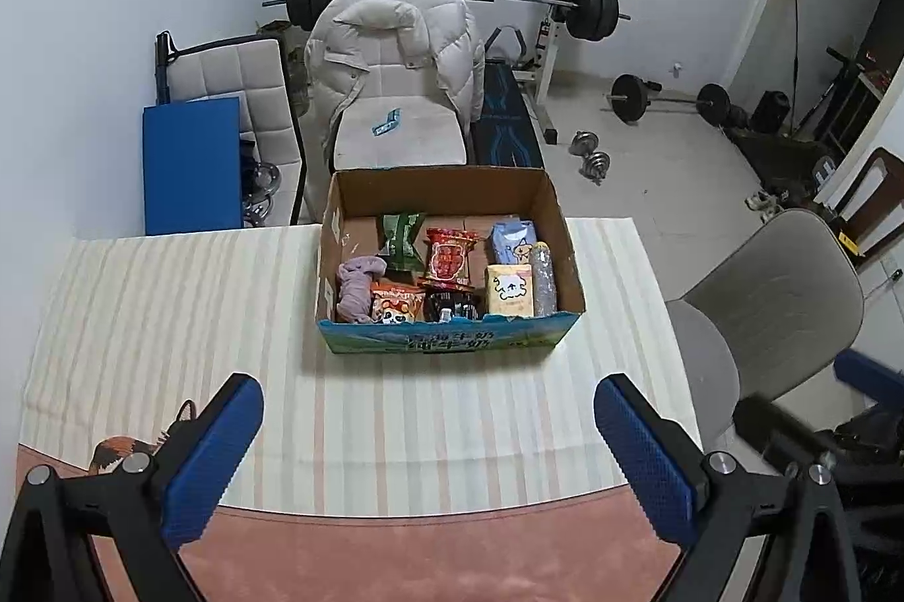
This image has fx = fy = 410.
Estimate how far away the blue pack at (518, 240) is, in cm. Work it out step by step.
True size ≈ 7.6 cm
Endpoints: (490, 245), (537, 237)
Apparent size = sqrt((537 - 490)^2 + (245 - 237)^2) = 48 px
Depth = focal length * true size / apparent size = 410 * 7.6 / 48 = 64.9 cm
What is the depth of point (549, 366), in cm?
54.6
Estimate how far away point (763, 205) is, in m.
1.645
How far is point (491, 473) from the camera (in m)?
0.460
